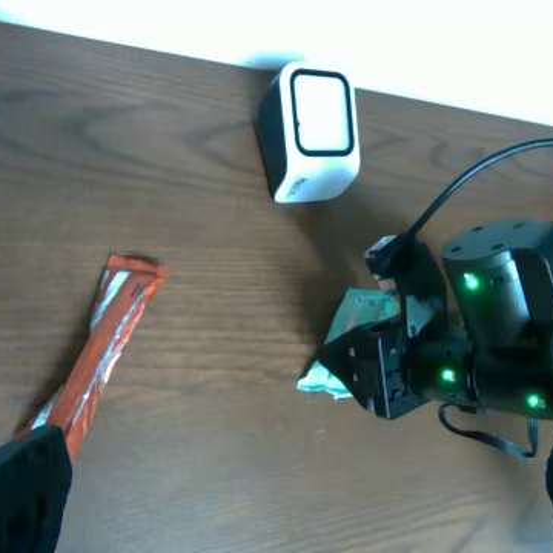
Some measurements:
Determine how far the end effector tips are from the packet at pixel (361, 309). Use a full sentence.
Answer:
The packet at pixel (361, 309) is located 397 mm from the end effector's fingertips.
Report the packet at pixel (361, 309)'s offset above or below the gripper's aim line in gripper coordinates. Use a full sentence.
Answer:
The up/down move of the end effector in its own frame that lines it up with the packet at pixel (361, 309) is 171 mm down.
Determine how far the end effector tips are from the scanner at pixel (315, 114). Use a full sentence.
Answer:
The scanner at pixel (315, 114) is located 440 mm from the end effector's fingertips.
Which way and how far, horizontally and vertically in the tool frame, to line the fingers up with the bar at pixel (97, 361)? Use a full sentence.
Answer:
The in-plane displacement from the gripper axis to the bar at pixel (97, 361) amounts to 154 mm left and 144 mm down.
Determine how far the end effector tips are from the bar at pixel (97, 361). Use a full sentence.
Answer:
The bar at pixel (97, 361) is located 311 mm from the end effector's fingertips.
